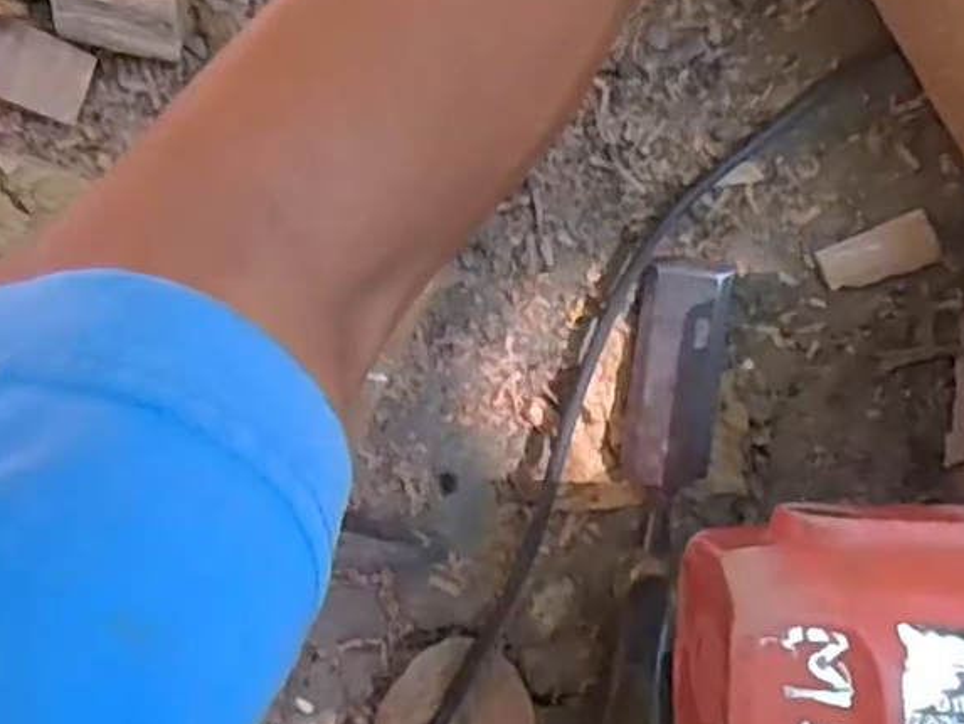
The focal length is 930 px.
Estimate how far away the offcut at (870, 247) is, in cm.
41.6
